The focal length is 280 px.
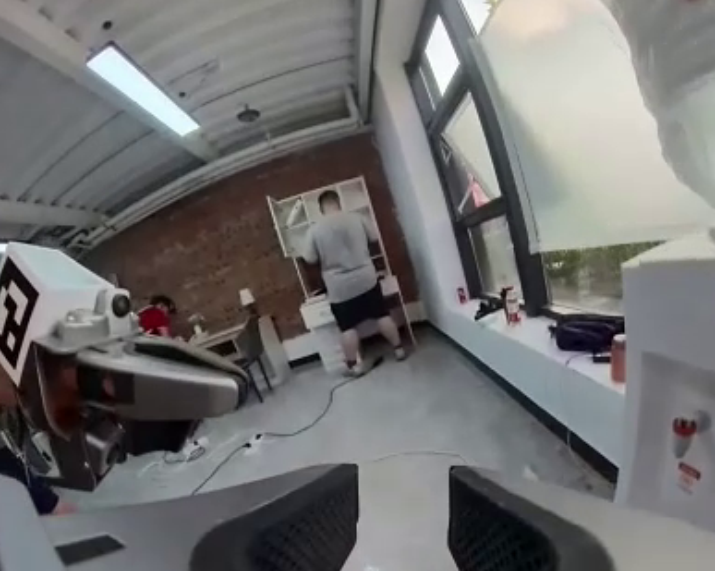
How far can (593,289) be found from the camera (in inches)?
39.48

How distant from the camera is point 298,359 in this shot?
3425 millimetres

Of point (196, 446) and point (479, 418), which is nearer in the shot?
point (479, 418)

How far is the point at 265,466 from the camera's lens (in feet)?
4.79

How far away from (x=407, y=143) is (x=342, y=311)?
1.53 m

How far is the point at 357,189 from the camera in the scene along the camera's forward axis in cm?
310.1

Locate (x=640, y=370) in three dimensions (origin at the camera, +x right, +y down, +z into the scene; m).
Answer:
(0.332, 0.089, 0.220)

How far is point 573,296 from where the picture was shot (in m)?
1.16

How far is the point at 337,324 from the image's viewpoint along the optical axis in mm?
2519

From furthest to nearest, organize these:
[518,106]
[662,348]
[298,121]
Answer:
1. [298,121]
2. [518,106]
3. [662,348]

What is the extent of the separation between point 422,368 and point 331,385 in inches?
33.43

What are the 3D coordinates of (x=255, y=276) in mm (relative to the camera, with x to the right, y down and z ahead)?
(-1228, -128, 3389)

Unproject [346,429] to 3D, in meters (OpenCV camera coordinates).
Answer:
(-0.090, 0.894, 1.610)

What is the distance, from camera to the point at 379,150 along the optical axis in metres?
3.19

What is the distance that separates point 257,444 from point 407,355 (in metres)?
1.49

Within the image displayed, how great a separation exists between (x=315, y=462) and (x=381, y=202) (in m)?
2.77

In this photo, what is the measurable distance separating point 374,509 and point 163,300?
3647 millimetres

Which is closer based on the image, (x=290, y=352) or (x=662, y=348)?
(x=662, y=348)

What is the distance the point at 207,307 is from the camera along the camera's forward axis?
3.43 m

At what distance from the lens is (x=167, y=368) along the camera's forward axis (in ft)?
0.50

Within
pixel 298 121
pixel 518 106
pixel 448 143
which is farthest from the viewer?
pixel 298 121

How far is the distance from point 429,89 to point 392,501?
2822 mm

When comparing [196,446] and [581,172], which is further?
[196,446]
